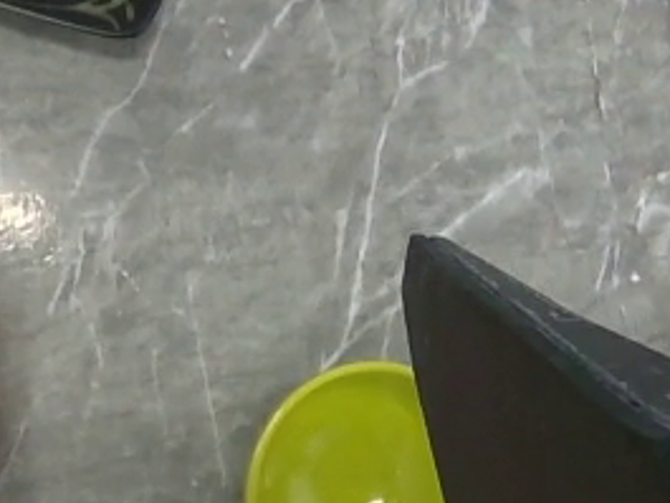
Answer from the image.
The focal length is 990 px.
Prompt: Kindly provide the distance between the surface at (610, 145) and the surface at (630, 175).
A. 7.6 centimetres
B. 3.8 centimetres
C. 1.9 centimetres
Response: C.

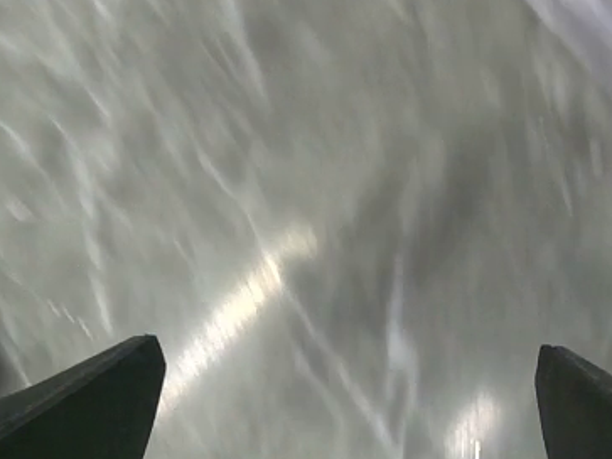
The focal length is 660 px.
Prompt: Kindly provide the distance between the surface at (206, 137) and the surface at (457, 159).
A. 17.0 centimetres
B. 11.1 centimetres
Response: B.

